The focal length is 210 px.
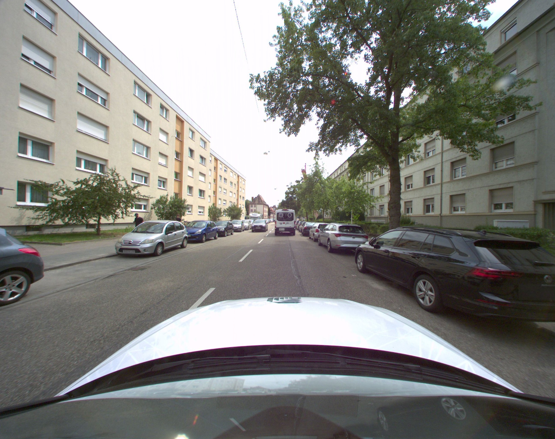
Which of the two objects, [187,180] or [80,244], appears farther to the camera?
[187,180]

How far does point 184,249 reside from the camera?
11004mm

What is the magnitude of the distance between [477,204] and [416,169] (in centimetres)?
875

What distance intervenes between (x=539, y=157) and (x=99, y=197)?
88.4 ft

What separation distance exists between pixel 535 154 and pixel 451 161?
6482 mm

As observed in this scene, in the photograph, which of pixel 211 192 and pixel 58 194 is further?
pixel 211 192

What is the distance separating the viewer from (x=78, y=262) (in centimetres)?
716

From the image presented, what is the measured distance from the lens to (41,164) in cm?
1286

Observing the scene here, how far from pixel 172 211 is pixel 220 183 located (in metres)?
29.1

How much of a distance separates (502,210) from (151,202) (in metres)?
31.0

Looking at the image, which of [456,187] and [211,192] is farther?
[211,192]

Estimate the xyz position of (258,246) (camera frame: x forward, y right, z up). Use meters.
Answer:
(11.87, -1.30, -1.61)

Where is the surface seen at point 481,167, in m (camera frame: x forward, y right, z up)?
(16.17, 15.59, 3.90)

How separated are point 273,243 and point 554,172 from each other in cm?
1686

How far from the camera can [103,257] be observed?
26.7ft

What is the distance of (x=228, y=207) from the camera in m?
51.3

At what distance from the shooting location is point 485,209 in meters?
15.8

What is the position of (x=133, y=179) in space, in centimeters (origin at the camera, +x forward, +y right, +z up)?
(2045, -1454, 380)

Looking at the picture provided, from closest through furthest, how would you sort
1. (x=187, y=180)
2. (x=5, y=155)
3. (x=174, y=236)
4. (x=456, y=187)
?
(x=174, y=236)
(x=5, y=155)
(x=456, y=187)
(x=187, y=180)

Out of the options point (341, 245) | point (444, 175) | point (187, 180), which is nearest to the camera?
point (341, 245)

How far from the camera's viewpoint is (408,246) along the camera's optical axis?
4.40 meters

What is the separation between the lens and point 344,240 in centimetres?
923

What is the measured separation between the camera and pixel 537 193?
41.5 ft
